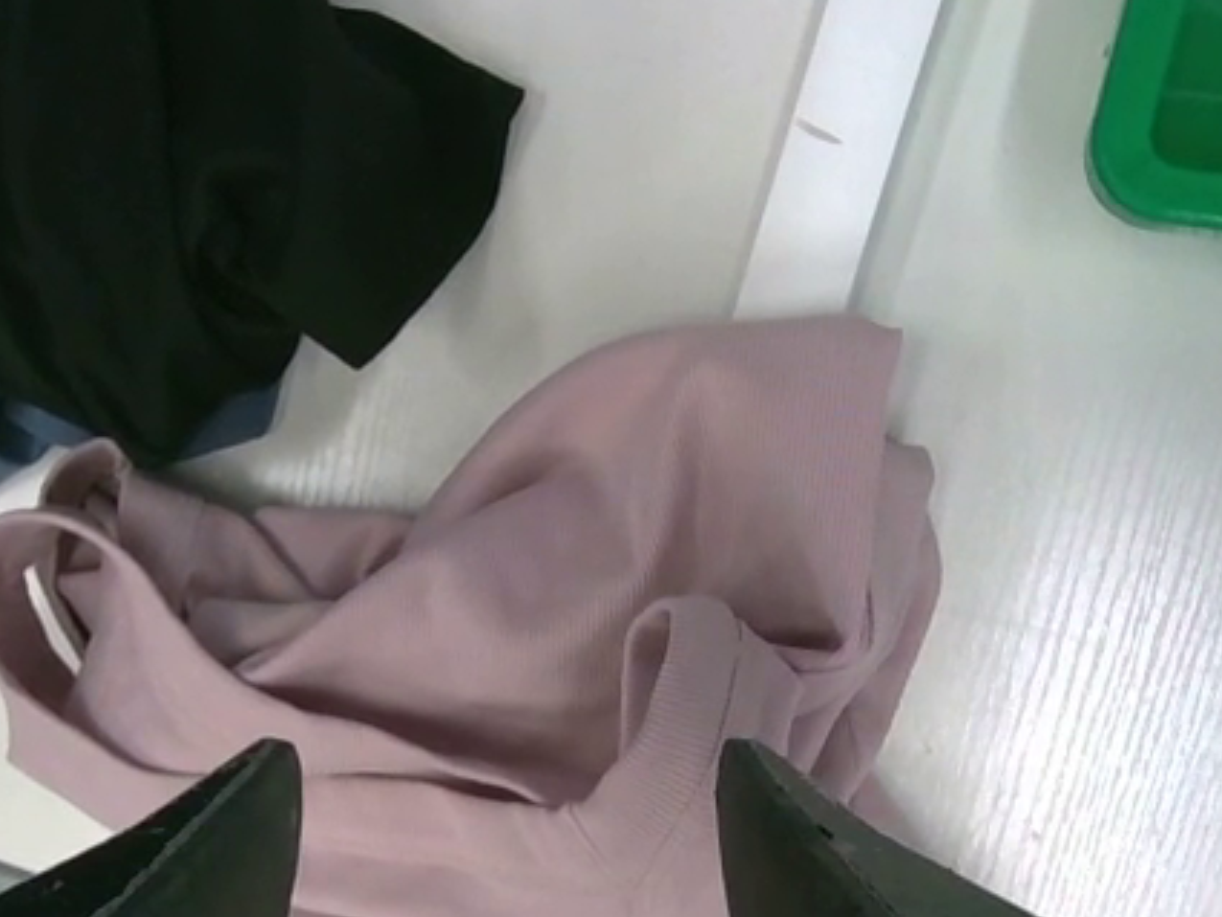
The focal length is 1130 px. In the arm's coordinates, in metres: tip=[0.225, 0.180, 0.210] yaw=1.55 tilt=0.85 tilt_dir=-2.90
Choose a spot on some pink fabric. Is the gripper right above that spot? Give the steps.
Pink fabric: at (680, 559)
Spot straight below the gripper: (648, 670)
Gap right in the picture ~ 0.000 m
Gap up in the picture ~ 0.024 m
Picture right, in the arm's axes = (cos(yaw), sin(yaw)) = (cos(1.55), sin(1.55)) = (0.021, 1.000)
Picture up, in the arm's axes = (-sin(yaw), cos(yaw)) = (-1.000, 0.021)
Move = gap right * picture right + gap up * picture up = 0.000 * (0.021, 1.000) + 0.024 * (-1.000, 0.021) = (-0.024, 0.001) m
Target = tip + move = (0.225, 0.180) + (-0.024, 0.001) = (0.201, 0.181) m
Length of the move = sqrt((-0.024)**2 + 0.001**2) = 0.024 m
Lined up (within 0.02 m)? 0.024 >= 0.02, so no
